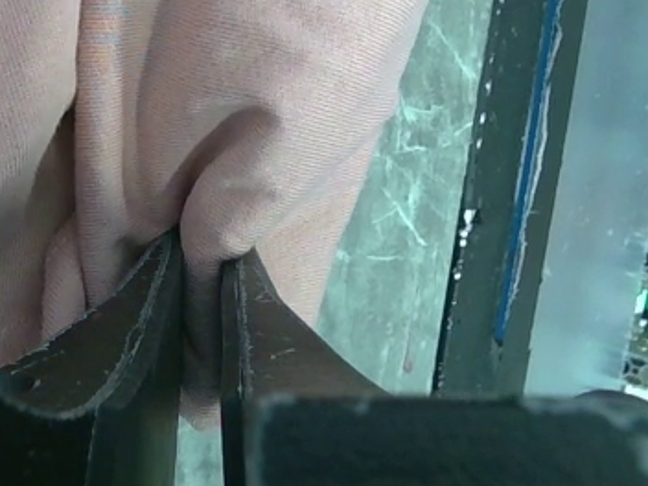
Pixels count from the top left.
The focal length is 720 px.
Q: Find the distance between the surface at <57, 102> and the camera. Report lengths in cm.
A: 12.6 centimeters or so.
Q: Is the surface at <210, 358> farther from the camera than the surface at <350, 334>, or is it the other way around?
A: Looks like the surface at <350, 334>.
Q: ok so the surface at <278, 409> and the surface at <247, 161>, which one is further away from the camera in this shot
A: That's the surface at <247, 161>.
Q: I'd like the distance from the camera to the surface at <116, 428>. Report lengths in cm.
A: Its depth is about 6.4 centimeters.
